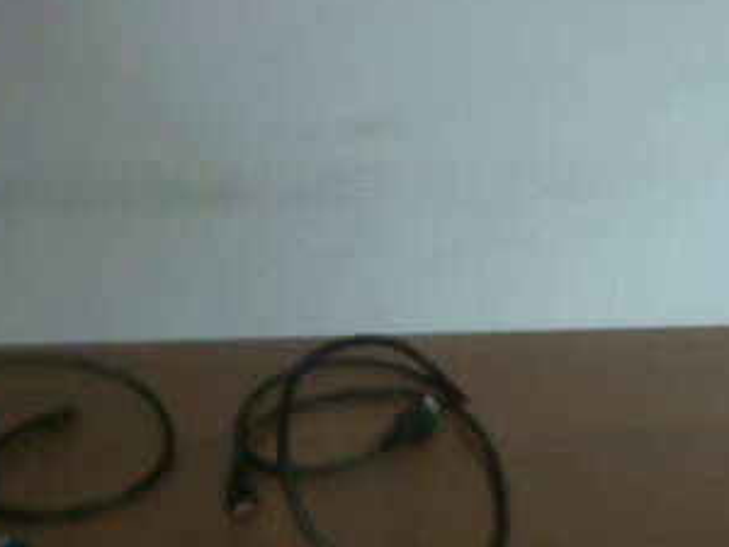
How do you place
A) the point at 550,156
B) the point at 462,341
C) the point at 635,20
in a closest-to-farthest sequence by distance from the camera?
1. the point at 635,20
2. the point at 550,156
3. the point at 462,341

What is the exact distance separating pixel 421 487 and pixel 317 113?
0.292m

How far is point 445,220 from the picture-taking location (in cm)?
61.7

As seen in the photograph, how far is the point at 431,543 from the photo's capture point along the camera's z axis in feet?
1.336

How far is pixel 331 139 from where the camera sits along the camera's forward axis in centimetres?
60.5

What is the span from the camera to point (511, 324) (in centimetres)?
64.1

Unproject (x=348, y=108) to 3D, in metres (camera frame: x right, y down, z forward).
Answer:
(-0.010, -0.122, 0.596)

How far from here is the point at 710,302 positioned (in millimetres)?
618

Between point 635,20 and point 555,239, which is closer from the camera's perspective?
point 635,20

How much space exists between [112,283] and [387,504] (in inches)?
13.11

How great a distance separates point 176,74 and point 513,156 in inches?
10.14

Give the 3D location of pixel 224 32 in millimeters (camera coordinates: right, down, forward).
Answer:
(-99, -173, 588)

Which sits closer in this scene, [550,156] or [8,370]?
[550,156]

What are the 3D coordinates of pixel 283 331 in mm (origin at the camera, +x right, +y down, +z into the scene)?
(-66, 49, 663)

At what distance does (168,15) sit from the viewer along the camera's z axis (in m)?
0.587

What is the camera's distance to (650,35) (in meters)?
0.556

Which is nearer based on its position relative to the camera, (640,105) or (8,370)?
(640,105)

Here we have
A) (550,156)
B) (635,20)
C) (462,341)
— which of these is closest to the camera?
(635,20)

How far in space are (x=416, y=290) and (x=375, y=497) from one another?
0.226 meters

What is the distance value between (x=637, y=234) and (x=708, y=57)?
13.9cm

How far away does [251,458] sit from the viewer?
495mm

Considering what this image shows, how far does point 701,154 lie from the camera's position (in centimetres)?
58.0

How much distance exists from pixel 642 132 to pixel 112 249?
42.4cm
